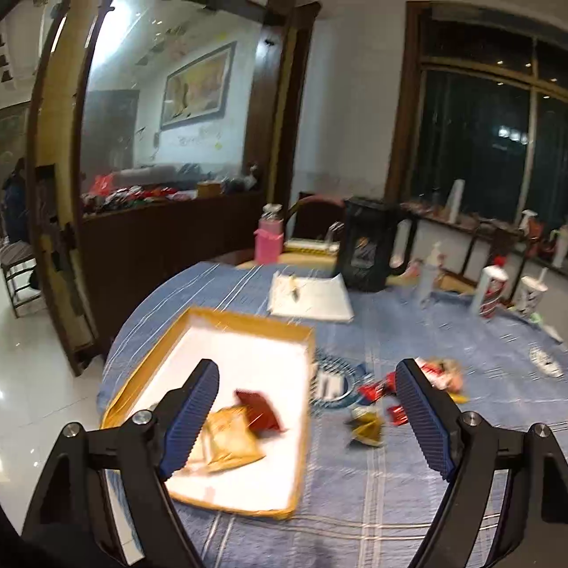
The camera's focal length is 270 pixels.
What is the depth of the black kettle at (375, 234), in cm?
68.7
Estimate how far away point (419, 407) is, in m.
0.089
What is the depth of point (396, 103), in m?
1.439
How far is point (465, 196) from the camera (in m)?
1.453
